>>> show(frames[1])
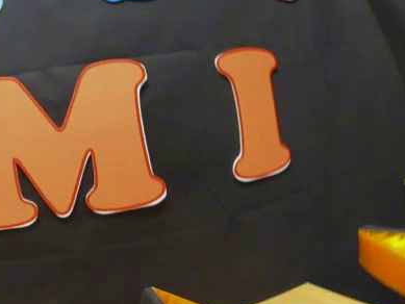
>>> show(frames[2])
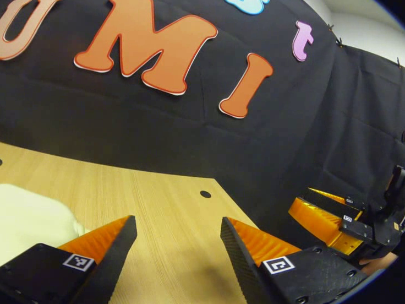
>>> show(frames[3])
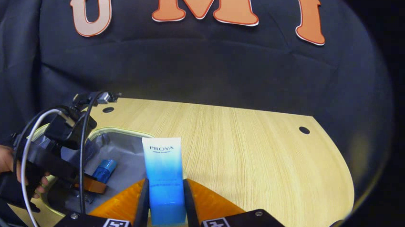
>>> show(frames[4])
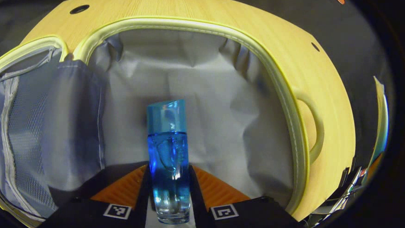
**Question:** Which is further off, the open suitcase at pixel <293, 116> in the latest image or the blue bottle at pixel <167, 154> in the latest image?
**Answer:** the open suitcase

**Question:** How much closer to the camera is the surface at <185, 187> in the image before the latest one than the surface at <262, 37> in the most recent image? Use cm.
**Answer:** 19.1 centimeters

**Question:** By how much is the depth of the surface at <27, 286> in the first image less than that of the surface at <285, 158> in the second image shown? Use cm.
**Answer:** 31.8 centimeters

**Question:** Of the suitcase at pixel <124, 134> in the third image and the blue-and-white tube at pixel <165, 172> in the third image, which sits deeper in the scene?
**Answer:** the suitcase

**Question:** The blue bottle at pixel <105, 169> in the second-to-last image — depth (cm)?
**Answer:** 26.9 centimeters

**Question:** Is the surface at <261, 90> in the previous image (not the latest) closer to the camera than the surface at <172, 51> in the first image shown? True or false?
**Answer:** true

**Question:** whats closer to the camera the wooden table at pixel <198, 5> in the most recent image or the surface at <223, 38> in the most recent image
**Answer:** the surface at <223, 38> in the most recent image

